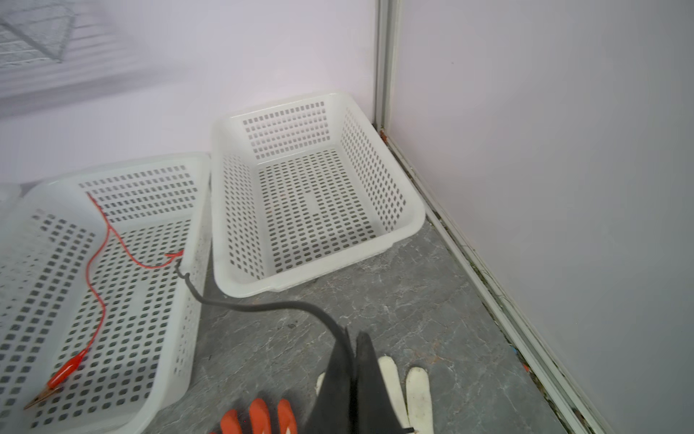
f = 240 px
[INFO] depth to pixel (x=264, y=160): 51.5 cm
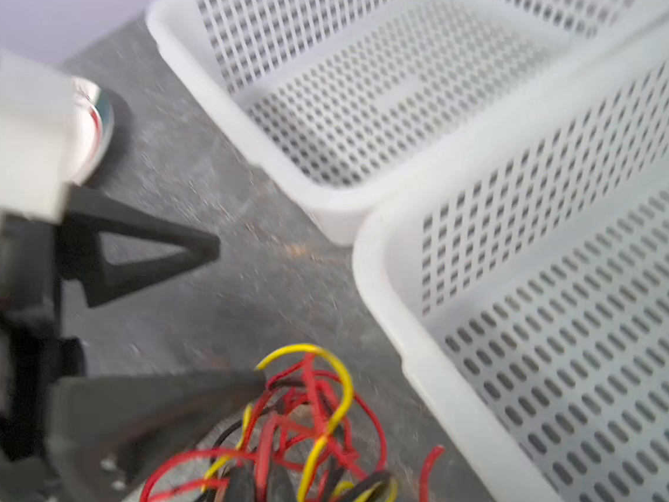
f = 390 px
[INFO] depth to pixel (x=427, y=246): 22.0 cm
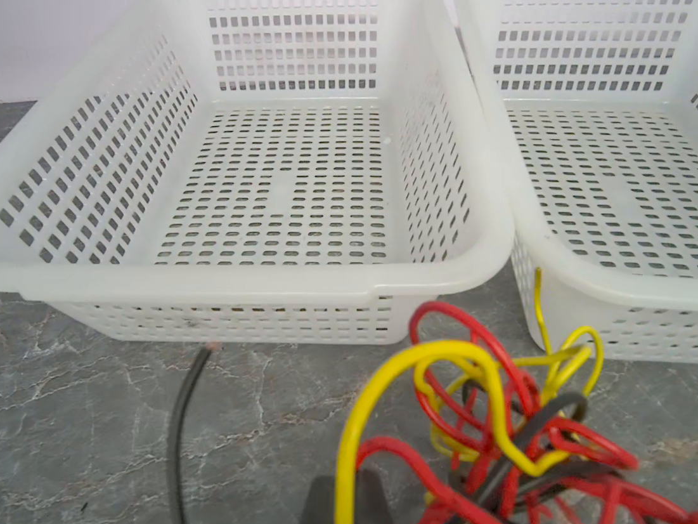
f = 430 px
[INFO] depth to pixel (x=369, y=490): 8.8 cm
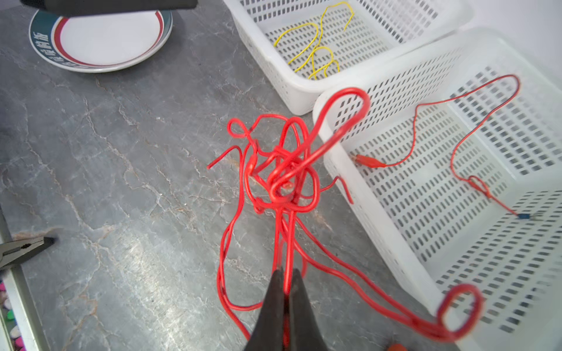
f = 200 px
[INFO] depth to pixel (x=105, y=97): 29.5 cm
